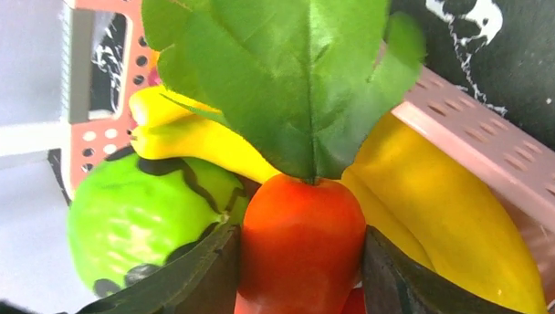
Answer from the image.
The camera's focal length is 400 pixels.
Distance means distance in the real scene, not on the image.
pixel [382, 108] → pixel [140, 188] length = 97 millimeters.
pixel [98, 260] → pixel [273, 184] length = 81 millimeters.
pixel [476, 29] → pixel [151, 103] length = 137 millimeters.
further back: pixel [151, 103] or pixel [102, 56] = Pixel [102, 56].
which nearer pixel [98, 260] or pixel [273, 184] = Pixel [273, 184].
